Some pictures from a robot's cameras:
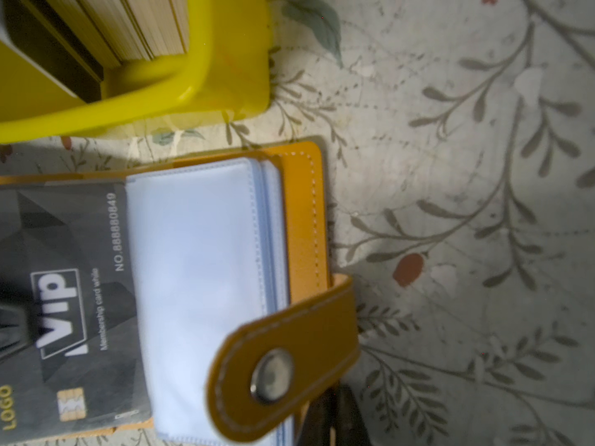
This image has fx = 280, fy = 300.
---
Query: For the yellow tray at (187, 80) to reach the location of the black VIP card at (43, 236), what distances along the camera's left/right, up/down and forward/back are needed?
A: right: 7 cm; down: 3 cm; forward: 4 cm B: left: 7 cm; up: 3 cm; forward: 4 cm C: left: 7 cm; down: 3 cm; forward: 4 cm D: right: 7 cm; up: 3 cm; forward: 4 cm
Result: C
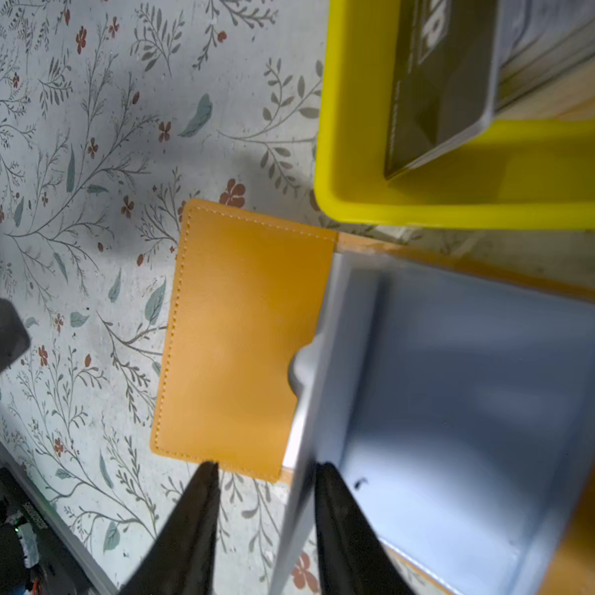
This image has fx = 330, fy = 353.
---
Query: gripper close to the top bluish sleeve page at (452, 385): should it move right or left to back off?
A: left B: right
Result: A
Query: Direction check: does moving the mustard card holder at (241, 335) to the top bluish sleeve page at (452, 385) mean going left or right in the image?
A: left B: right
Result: B
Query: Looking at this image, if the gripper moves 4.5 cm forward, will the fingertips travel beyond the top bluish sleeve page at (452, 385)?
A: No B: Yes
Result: B
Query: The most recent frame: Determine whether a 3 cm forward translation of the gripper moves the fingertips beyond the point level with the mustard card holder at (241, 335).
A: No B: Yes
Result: A
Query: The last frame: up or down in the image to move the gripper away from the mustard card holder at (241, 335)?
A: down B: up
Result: A
